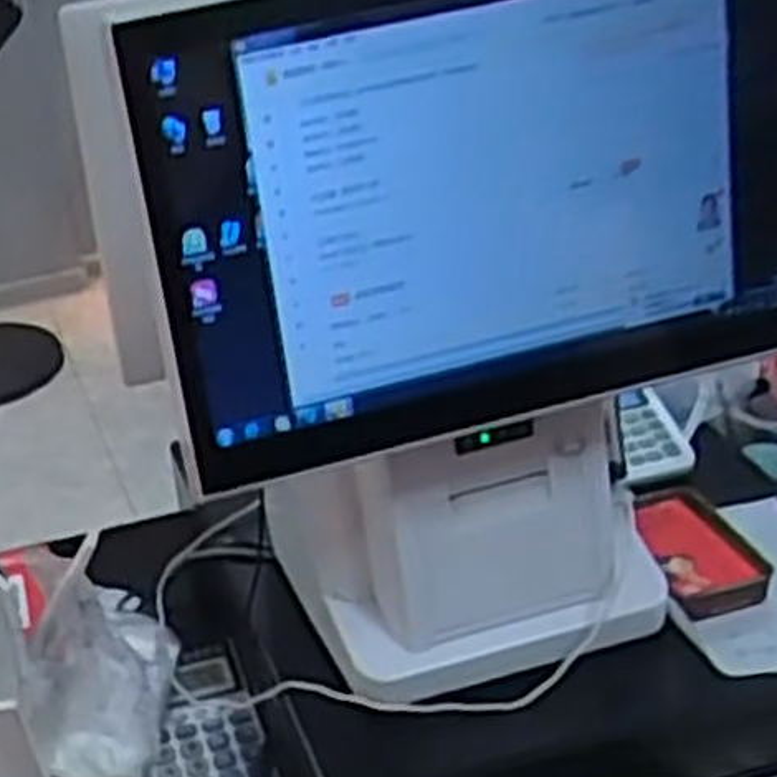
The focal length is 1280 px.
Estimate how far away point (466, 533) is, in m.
0.735
